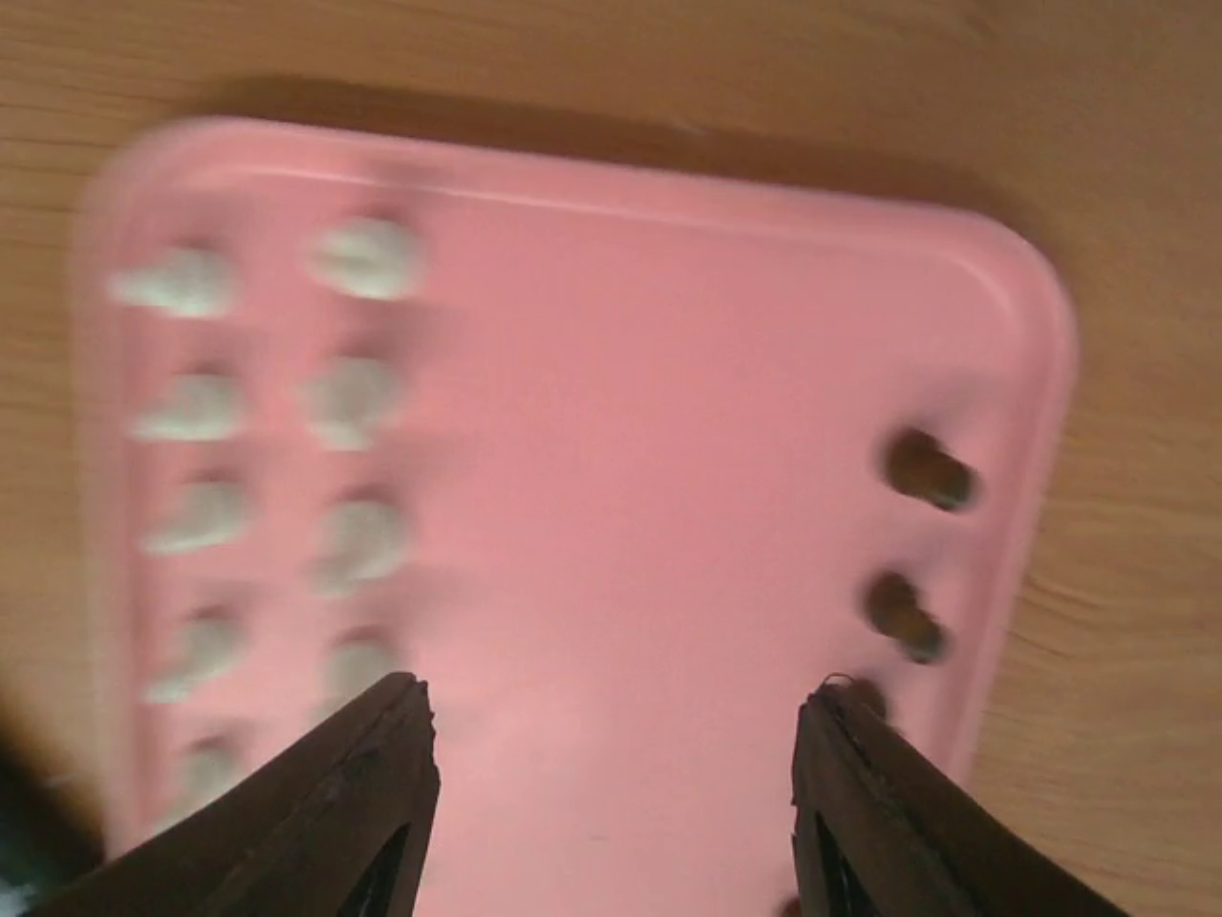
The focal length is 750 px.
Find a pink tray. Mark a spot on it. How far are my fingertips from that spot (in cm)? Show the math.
Where the fingertips would meet: at (620, 722), depth ≈ 9.5 cm
Pink tray: at (663, 371), depth ≈ 18.0 cm
Forward = object depth - fingertip depth = 18.0 - 9.5 = 8.5 cm
Right of the fingertips ≈ 1.1 cm
Down from the fingertips ≈ -5.4 cm
Straight-line distance = √(forward² + right² + down²) = √(8.5² + 1.1² + (-5.4)²) = 10.1 cm
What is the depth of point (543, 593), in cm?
19.4
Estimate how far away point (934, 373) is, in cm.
18.3
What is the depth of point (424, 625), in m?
0.195
